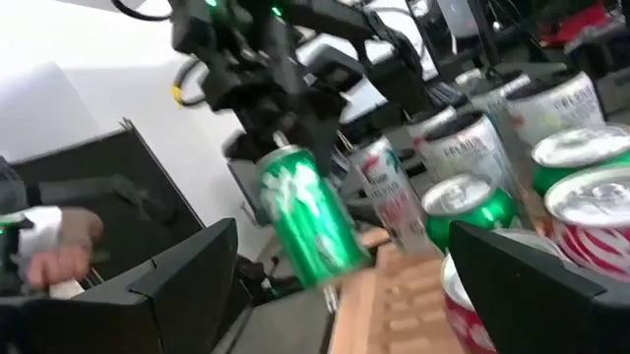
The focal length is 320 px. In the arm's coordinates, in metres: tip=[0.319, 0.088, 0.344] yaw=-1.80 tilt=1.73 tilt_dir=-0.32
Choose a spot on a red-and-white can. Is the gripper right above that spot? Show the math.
Red-and-white can: pixel (587, 200)
Where the gripper would land: below the image
Gap right in the image ≈ 0.108 m
Gap up in the image ≈ 0.050 m
Image right, in the arm's axes = (cos(yaw), sin(yaw)) = (cos(-1.80), sin(-1.80)) = (-0.227, -0.974)
Image up, in the arm's axes = (-sin(yaw), cos(yaw)) = (0.974, -0.227)
Move = gap right · image right + gap up · image up = 0.108 · (-0.227, -0.974) + 0.050 · (0.974, -0.227) = (0.024, -0.117) m
New position = tip + move = (0.319, 0.088) + (0.024, -0.117) = (0.343, -0.029) m
Length of the move = √(0.024² + (-0.117)²) = 0.119 m
Lined up (within 0.02 m)? 0.119 ≥ 0.02, so no
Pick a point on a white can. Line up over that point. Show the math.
White can: pixel (552, 104)
Where the gripper would land: below the image
Gap right in the image ≈ 0.168 m
Gap up in the image ≈ 0.139 m
Image right, in the arm's axes = (cos(yaw), sin(yaw)) = (cos(-1.80), sin(-1.80)) = (-0.227, -0.974)
Image up, in the arm's axes = (-sin(yaw), cos(yaw)) = (0.974, -0.227)
Move = gap right · image right + gap up · image up = 0.168 · (-0.227, -0.974) + 0.139 · (0.974, -0.227) = (0.097, -0.195) m
New position = tip + move = (0.319, 0.088) + (0.097, -0.195) = (0.416, -0.107) m
Length of the move = √(0.097² + (-0.195)²) = 0.218 m
Lined up before the move (within 0.02 m)? 0.218 ≥ 0.02, so no
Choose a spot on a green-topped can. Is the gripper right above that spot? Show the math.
Green-topped can: pixel (578, 148)
Where the gripper would land: below the image
Gap right in the image ≈ 0.145 m
Gap up in the image ≈ 0.096 m
Image right, in the arm's axes = (cos(yaw), sin(yaw)) = (cos(-1.80), sin(-1.80)) = (-0.227, -0.974)
Image up, in the arm's axes = (-sin(yaw), cos(yaw)) = (0.974, -0.227)
Move = gap right · image right + gap up · image up = 0.145 · (-0.227, -0.974) + 0.096 · (0.974, -0.227) = (0.061, -0.163) m
New position = tip + move = (0.319, 0.088) + (0.061, -0.163) = (0.380, -0.075) m
Length of the move = √(0.061² + (-0.163)²) = 0.174 m
Lined up (within 0.02 m)? 0.174 ≥ 0.02, so no
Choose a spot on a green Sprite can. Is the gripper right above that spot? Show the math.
Green Sprite can: pixel (311, 221)
Where the gripper would land: below the image
Gap right in the image ≈ -0.037 m
Gap up in the image ≈ 0.144 m
Image right, in the arm's axes = (cos(yaw), sin(yaw)) = (cos(-1.80), sin(-1.80)) = (-0.227, -0.974)
Image up, in the arm's axes = (-sin(yaw), cos(yaw)) = (0.974, -0.227)
Move = gap right · image right + gap up · image up = -0.037 · (-0.227, -0.974) + 0.144 · (0.974, -0.227) = (0.149, 0.003) m
New position = tip + move = (0.319, 0.088) + (0.149, 0.003) = (0.468, 0.091) m
Length of the move = √(0.149² + 0.003²) = 0.149 m
Lined up (within 0.02 m)? 0.149 ≥ 0.02, so no
